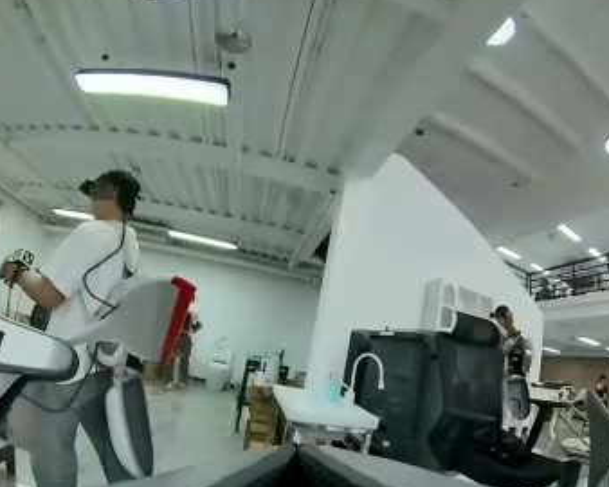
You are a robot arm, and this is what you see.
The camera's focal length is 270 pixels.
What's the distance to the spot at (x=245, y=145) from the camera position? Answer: Depth: 106.1 in.
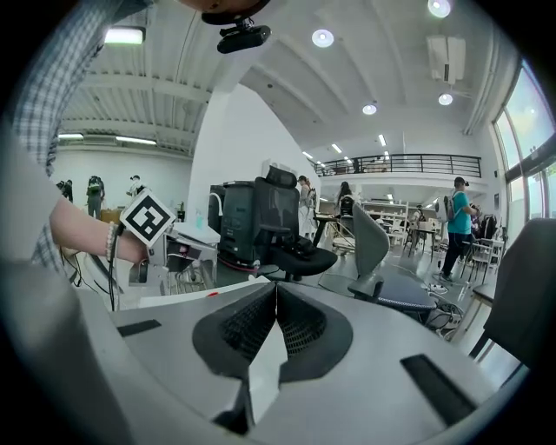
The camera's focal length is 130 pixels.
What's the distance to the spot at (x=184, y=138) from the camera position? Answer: Depth: 105.1 in.
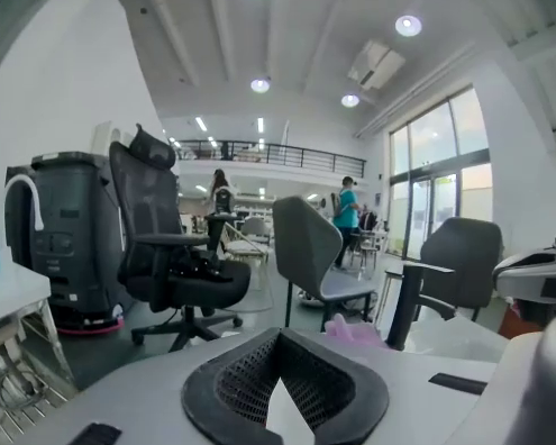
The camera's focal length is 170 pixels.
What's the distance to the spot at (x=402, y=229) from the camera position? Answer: Depth: 181.7 in.
